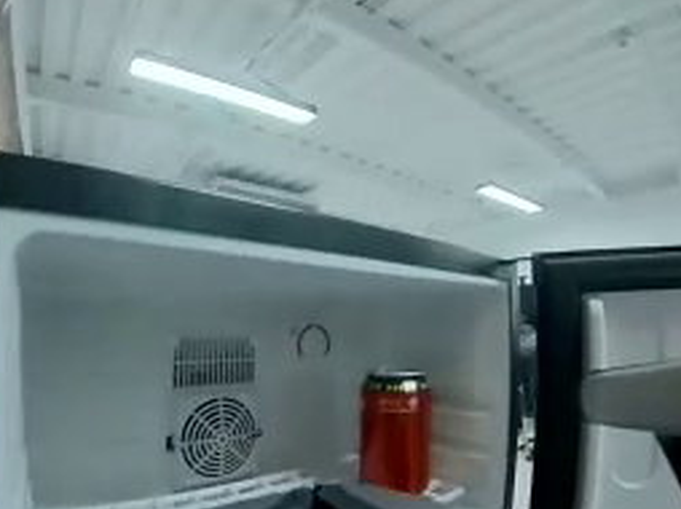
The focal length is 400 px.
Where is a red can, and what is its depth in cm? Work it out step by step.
Location: (398, 432)
Endpoints: (360, 433), (430, 433)
Apparent size = 430 − 360 = 70 px
Real size ≈ 6.1 cm
Distance from the camera = focal length × real size ÷ apparent size = 400 × 6.1 ÷ 70 = 34.9 cm
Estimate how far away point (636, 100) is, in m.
2.275
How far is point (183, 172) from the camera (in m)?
3.707
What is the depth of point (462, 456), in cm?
35.3
